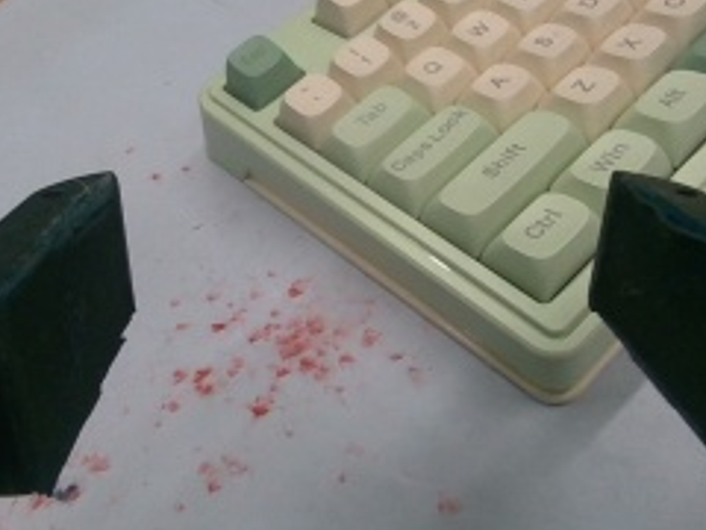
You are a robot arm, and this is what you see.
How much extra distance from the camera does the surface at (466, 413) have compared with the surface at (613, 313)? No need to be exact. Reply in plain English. Approximately 2 inches.
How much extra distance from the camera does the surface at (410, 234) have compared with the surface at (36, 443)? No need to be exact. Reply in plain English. Approximately 3 inches.
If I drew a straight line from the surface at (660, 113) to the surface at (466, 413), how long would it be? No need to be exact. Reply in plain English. Around 3 inches, point to point.
